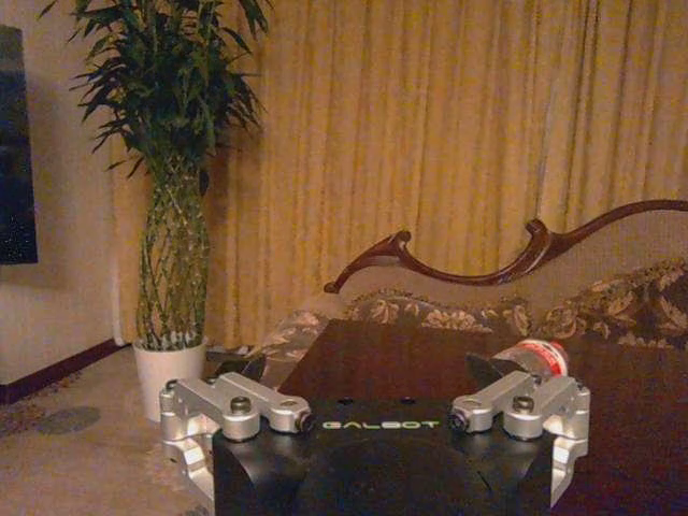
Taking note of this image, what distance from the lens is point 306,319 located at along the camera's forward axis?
1.490m

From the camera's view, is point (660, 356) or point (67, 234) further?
point (67, 234)

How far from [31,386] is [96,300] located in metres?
0.588

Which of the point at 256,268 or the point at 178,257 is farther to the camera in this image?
the point at 256,268

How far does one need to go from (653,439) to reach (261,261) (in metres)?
2.284

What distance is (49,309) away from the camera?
221.0cm

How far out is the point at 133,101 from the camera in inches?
66.81

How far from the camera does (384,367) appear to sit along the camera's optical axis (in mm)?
559

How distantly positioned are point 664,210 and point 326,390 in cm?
184.4

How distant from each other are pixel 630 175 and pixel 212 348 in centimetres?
256.7

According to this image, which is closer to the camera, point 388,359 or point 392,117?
point 388,359

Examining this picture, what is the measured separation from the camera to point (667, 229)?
1.680m

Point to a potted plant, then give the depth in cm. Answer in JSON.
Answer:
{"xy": [173, 215], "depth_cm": 184.7}

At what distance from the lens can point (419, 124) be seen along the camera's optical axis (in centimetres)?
230.0

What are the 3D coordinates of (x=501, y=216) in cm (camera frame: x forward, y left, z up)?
(229.7, -84.7, 25.7)

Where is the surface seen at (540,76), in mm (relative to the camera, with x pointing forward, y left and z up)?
(2179, -1009, 972)

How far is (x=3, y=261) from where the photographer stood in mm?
1707

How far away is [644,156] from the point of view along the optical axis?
2.170 meters
